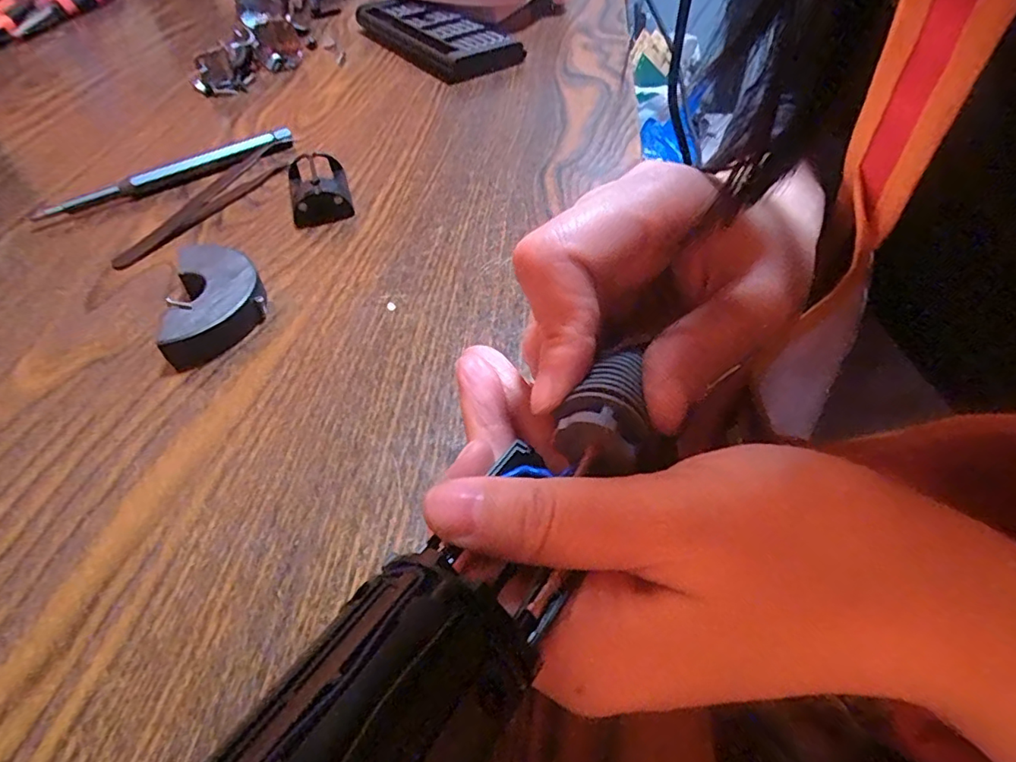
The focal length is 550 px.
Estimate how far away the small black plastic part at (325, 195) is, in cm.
29.0
